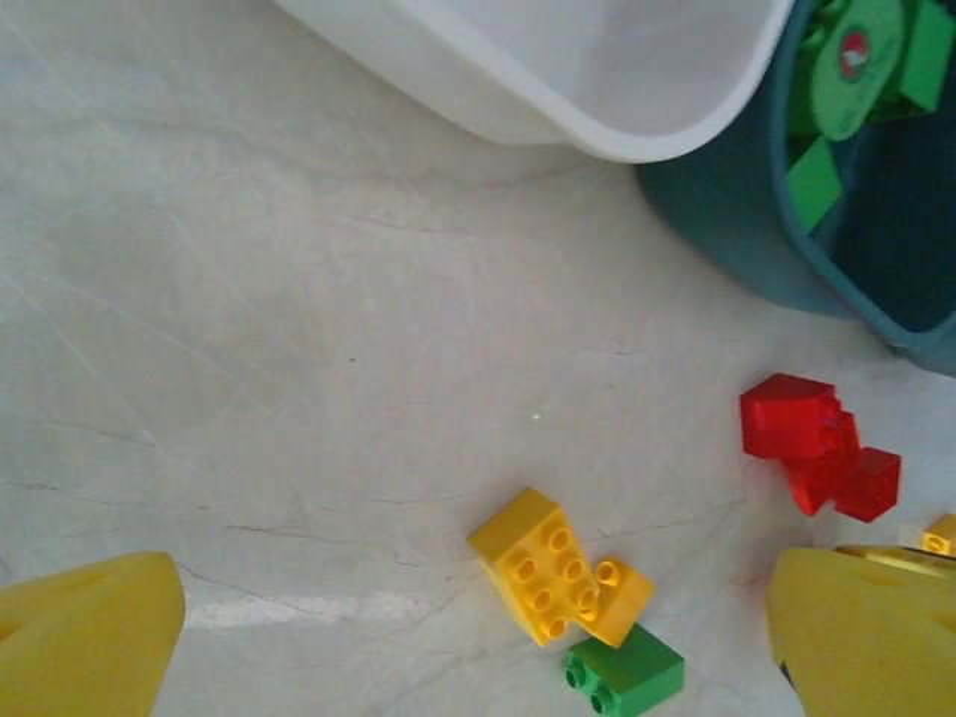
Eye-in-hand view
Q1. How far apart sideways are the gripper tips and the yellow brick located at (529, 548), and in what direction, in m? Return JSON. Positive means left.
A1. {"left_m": -0.020}

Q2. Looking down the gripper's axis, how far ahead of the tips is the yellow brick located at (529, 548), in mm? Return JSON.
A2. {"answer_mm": 87}

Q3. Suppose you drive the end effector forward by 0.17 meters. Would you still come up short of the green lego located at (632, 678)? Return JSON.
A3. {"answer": false}

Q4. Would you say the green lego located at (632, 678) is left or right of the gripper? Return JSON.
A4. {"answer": "right"}

